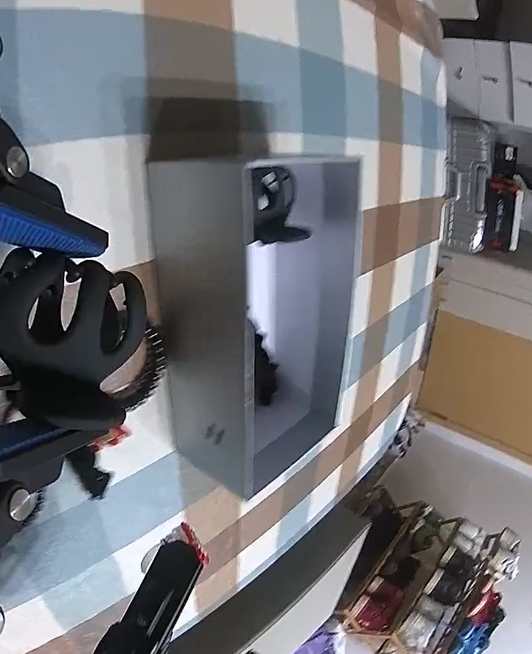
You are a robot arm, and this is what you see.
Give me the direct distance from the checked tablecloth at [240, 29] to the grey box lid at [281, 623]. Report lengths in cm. Somewhere around 62.3 cm.
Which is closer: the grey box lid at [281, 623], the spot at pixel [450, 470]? The grey box lid at [281, 623] is closest.
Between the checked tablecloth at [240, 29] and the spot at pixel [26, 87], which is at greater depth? The farther one is the checked tablecloth at [240, 29].
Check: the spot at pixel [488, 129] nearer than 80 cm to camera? No
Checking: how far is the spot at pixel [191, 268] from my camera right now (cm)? About 18.4 cm from the camera.
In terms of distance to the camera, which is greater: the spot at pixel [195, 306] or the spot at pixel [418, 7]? The spot at pixel [418, 7], I'd say.
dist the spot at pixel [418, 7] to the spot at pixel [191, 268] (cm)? Roughly 44.5 cm.
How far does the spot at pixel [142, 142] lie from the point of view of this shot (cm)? Estimated at 17.6 cm.
